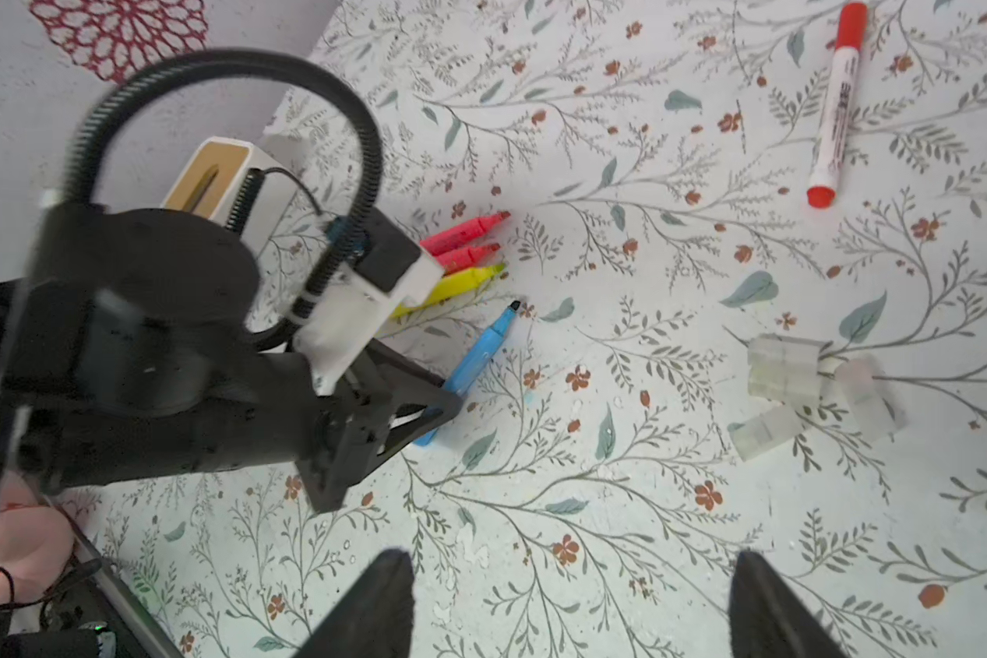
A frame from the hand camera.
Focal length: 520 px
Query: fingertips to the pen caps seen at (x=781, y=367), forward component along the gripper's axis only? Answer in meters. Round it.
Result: About 0.17 m, forward only.
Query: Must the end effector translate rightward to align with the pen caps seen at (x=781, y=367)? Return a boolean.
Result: true
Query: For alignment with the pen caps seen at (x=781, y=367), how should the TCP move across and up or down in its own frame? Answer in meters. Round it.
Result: Go 0.12 m to the right and 0.08 m down.
